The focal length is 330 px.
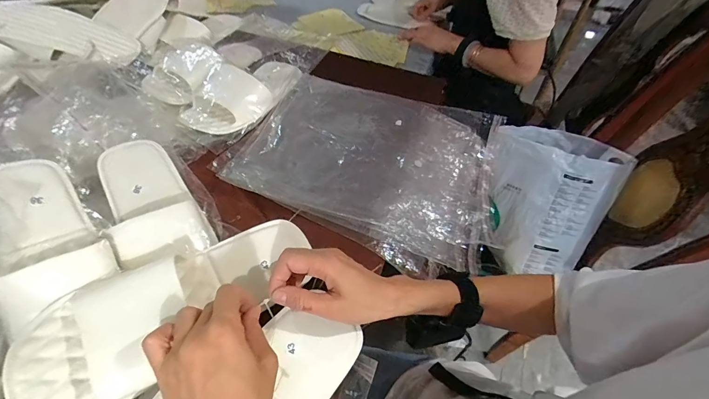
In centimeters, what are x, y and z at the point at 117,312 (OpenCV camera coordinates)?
(-20.6, 9.8, 28.9)

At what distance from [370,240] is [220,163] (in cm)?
25.5

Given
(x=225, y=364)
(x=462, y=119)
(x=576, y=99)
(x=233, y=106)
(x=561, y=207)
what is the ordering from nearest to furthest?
(x=225, y=364), (x=233, y=106), (x=462, y=119), (x=561, y=207), (x=576, y=99)

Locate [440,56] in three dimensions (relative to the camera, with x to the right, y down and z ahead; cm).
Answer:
(24.2, -40.4, 93.7)

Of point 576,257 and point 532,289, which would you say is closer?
point 532,289

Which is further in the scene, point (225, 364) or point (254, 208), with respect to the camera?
point (254, 208)

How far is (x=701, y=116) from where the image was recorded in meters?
0.65

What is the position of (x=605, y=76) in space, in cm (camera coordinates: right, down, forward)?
(72.6, -35.7, 96.1)

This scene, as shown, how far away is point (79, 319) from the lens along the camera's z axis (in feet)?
0.93

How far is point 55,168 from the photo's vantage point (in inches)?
14.19

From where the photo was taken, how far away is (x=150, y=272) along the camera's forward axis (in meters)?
0.31

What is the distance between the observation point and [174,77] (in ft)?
1.86

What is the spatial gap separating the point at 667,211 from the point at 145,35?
103.1cm

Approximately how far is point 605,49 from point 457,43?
17.91 inches

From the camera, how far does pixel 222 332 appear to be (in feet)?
0.78

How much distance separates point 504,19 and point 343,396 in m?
0.80

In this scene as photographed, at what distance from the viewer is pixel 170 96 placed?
0.56 meters

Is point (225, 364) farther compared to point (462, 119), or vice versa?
point (462, 119)

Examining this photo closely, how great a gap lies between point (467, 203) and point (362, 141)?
7.49 inches

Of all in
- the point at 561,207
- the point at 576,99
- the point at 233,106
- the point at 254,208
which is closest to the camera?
the point at 254,208

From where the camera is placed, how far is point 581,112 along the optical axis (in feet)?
3.57

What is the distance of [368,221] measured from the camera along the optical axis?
1.462 feet

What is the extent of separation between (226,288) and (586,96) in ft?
3.92
